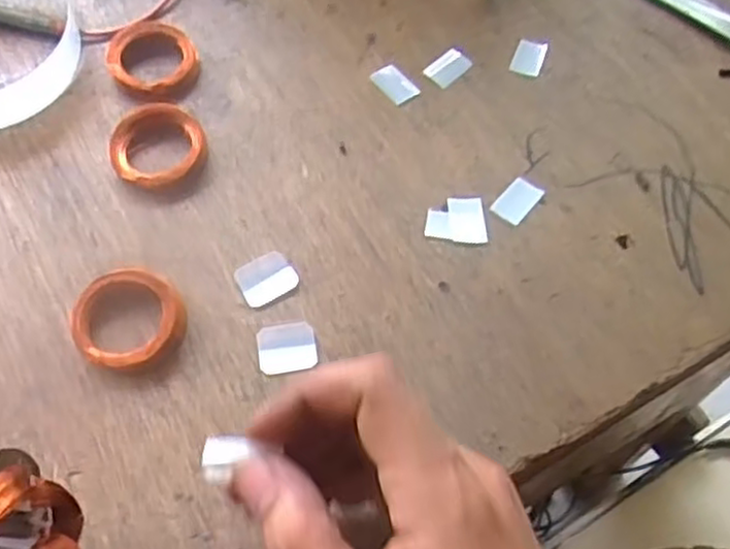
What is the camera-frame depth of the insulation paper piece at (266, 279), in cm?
33.2
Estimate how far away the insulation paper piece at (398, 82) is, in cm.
38.8
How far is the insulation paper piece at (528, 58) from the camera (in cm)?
40.2
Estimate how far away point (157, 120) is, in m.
0.352
